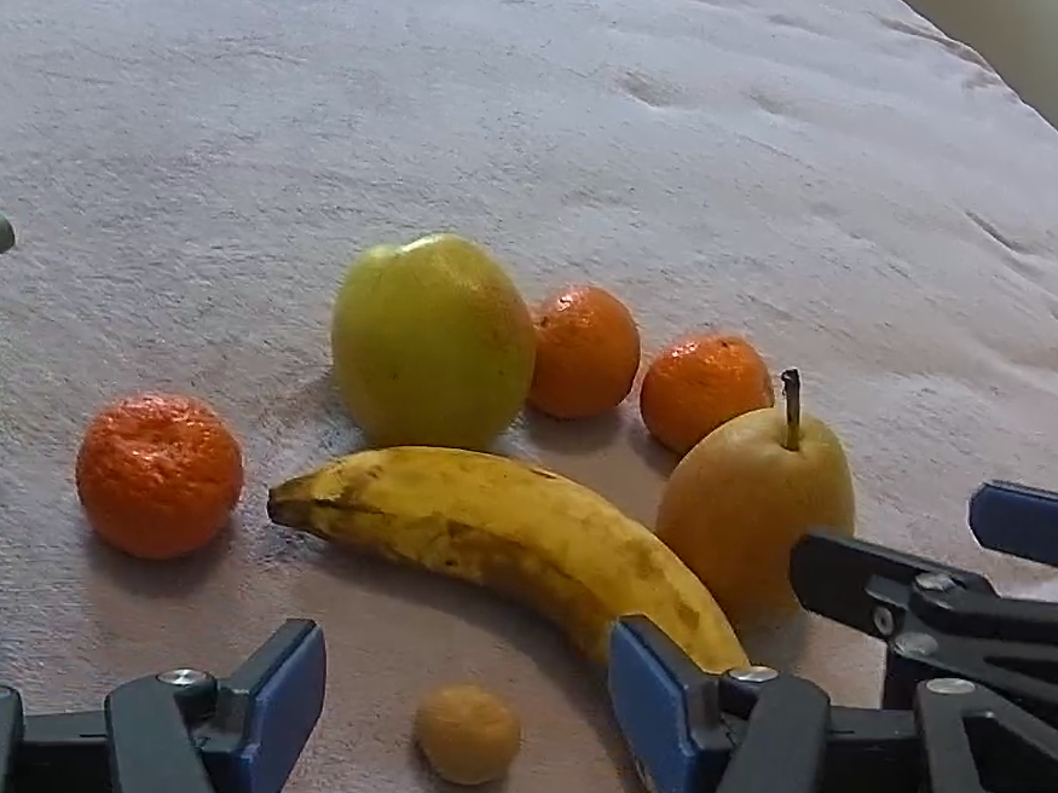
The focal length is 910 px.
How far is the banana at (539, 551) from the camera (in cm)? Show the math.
Physical size ≈ 11.8 cm
Edges: (333, 462), (735, 637)
Size in pixels = √((735 - 333)² + (637 - 462)²) = 438 px
Distance from the camera = focal length · physical size / size in pixels = 910 · 11.8 / 438 = 24.5 cm
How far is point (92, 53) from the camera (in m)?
0.408
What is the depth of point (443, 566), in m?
0.240
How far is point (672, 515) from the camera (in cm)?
25.5
